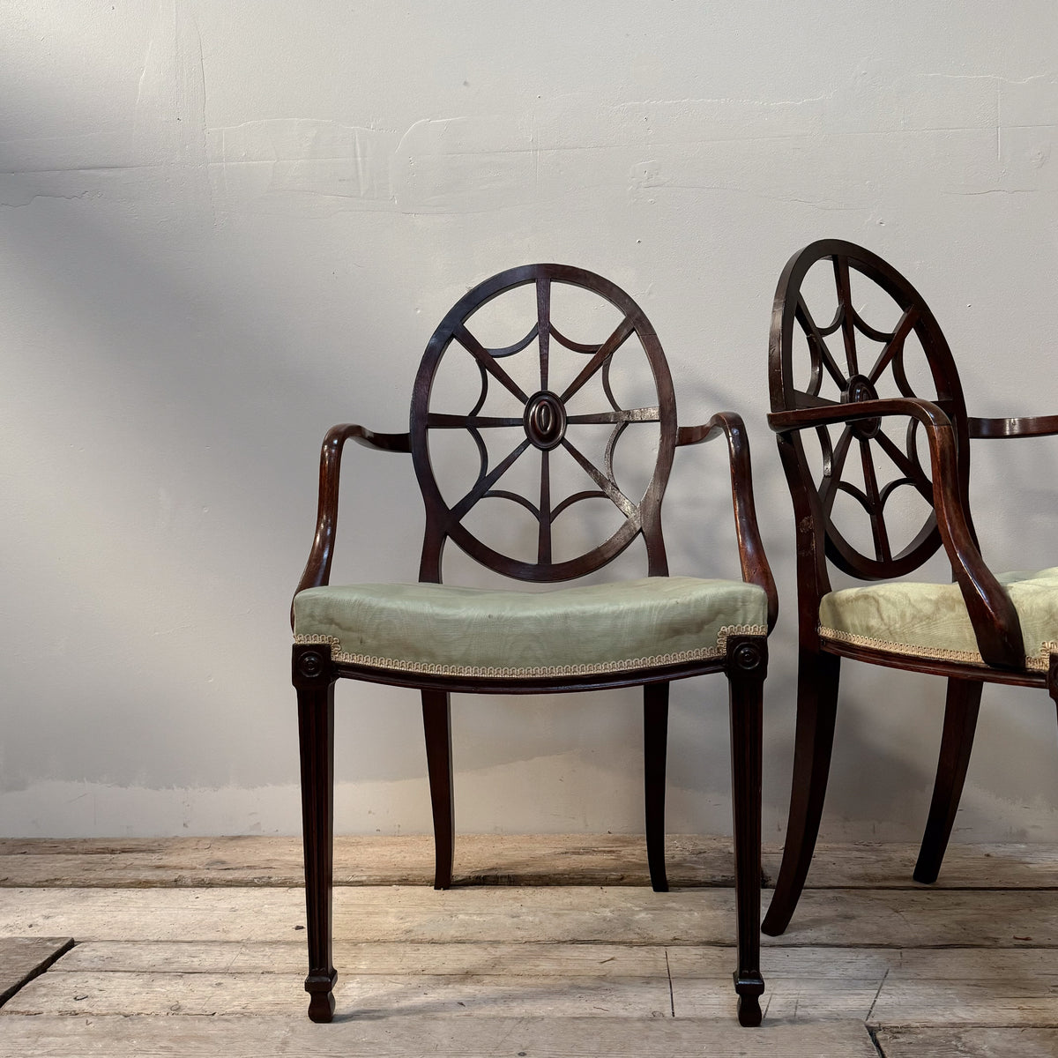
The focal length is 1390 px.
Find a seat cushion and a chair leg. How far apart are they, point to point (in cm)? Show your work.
Seat cushion: at (529, 624), depth ≈ 149.6 cm
Chair leg: at (747, 819), depth ≈ 154.1 cm
Gap in the image plane ≈ 32.6 cm
Depth gap = 154.1 − 149.6 = 4.5 cm
Total distance = √(gap in the image plane² + depth gap²) = √(32.6² + 4.5²) = 32.9 cm
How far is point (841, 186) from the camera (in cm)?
216.7
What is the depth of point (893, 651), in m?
1.557
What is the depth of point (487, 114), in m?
2.200
